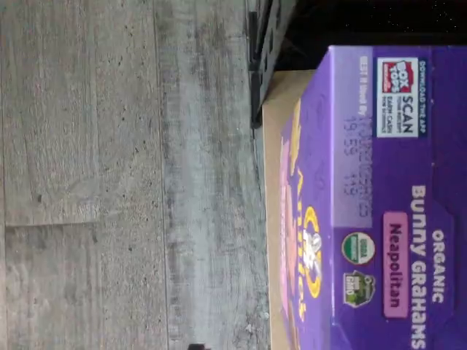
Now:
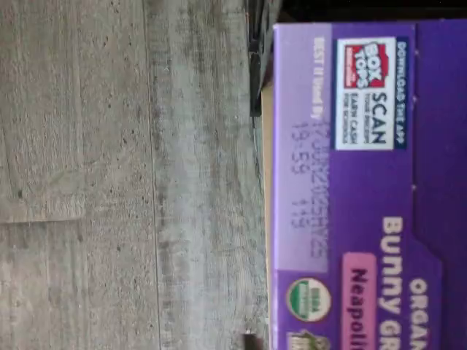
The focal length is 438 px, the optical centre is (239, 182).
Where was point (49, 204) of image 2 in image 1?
[67, 208]
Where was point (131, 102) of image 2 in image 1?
[143, 115]
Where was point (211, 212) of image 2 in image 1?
[215, 215]
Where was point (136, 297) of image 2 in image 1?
[146, 294]
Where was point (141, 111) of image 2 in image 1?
[152, 124]
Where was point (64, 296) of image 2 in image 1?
[79, 293]
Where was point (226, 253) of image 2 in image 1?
[229, 252]
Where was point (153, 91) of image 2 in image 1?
[163, 105]
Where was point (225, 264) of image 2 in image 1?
[228, 263]
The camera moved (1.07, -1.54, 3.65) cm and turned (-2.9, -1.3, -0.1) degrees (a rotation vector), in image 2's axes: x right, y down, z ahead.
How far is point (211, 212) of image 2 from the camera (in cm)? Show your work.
Same point in image 1: (215, 215)
Lens distortion: small
Corrected for the turn = (215, 215) rotated by (2.9, 1.3, 0.1) degrees = (225, 193)
Disparity in y = 193 - 212 = -19 px
Pixels from centre = 193 - 182 = 11 px
Depth = (focal length * move down - pixels from centre * move ahead) / disparity = (438 * (-1.54) - 11 * 3.65) / (-19) = (-674.52 - 40.15) / (-19) = -714.67 / (-19) = 37.6 cm
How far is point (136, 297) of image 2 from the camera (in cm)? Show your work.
Same point in image 1: (146, 294)
Lens distortion: small
Corrected for the turn = (146, 294) rotated by (2.9, 1.3, 0.1) degrees = (157, 270)
Disparity in y = 270 - 297 = -27 px
Pixels from centre = 270 - 182 = 88 px
Depth = (focal length * move down - pixels from centre * move ahead) / disparity = (438 * (-1.54) - 88 * 3.65) / (-27) = (-674.52 - 321.2) / (-27) = -995.72 / (-27) = 36.9 cm
